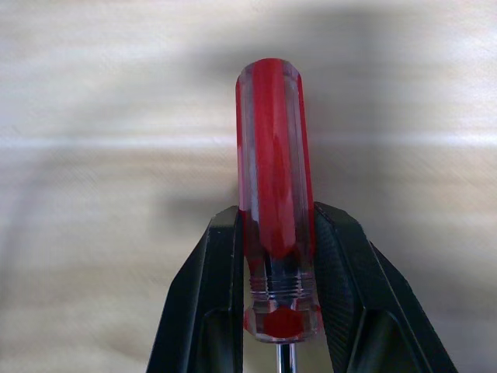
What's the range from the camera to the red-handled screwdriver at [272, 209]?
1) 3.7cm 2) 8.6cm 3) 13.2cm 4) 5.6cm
2
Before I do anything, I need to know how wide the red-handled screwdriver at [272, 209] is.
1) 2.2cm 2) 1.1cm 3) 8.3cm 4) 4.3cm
1
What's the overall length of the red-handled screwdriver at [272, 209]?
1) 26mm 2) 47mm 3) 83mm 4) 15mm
3
